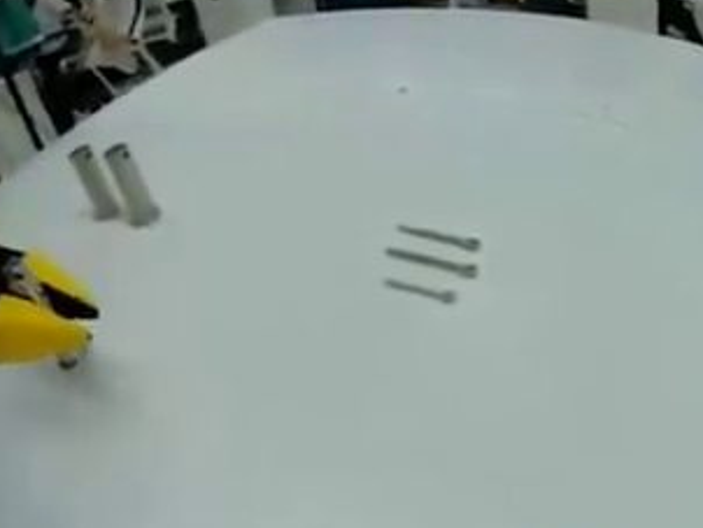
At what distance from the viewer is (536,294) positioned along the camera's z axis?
0.246 metres

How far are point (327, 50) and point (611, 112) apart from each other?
437mm

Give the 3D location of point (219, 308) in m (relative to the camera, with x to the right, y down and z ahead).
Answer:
(-0.072, 0.024, 0.263)

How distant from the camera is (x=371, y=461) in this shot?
7.10 inches

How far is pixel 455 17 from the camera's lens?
0.865 meters

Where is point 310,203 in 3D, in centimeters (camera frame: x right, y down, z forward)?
(-2.7, -4.2, 34.1)

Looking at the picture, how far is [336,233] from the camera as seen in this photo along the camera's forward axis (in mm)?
307

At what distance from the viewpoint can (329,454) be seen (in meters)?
0.184

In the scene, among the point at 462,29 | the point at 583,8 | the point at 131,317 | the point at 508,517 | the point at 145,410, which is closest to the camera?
the point at 508,517

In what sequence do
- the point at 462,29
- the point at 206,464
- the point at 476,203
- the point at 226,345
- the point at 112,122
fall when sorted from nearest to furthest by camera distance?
1. the point at 206,464
2. the point at 226,345
3. the point at 476,203
4. the point at 112,122
5. the point at 462,29

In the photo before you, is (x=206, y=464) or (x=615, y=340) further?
(x=615, y=340)

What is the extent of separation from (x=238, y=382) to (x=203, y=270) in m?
0.099

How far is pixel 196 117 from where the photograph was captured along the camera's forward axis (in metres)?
0.543

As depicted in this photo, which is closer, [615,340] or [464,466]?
[464,466]

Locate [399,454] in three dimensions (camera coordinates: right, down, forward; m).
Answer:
(0.021, 0.073, 0.182)

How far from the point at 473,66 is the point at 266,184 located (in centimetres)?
35.5

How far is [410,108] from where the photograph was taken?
469mm

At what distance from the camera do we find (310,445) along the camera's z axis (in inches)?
7.43

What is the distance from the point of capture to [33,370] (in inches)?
9.43

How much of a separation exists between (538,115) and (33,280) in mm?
434

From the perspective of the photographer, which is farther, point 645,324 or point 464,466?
point 645,324

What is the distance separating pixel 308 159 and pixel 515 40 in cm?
49.2
